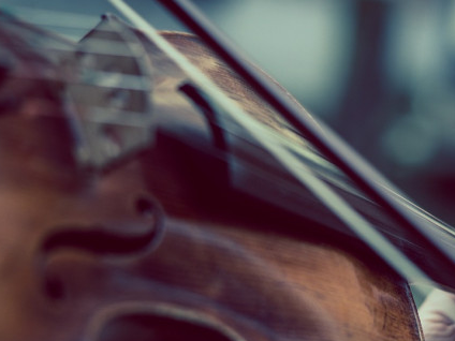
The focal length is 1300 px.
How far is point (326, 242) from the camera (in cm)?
40.2
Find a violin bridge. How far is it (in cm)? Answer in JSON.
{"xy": [109, 95], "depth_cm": 34.3}
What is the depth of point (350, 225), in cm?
40.9
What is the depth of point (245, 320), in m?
0.36
